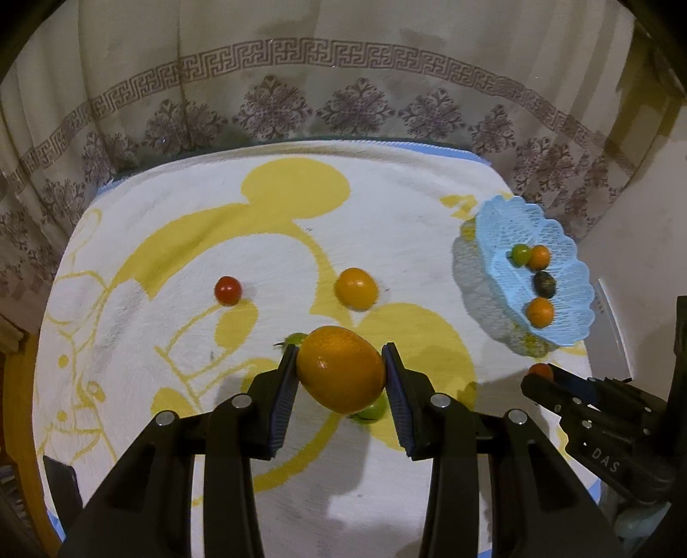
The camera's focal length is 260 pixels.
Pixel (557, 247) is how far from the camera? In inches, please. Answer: 11.7 inches
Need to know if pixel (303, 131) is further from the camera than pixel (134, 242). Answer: yep
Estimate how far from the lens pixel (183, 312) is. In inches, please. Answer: 9.6 inches
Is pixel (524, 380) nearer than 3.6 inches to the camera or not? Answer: nope
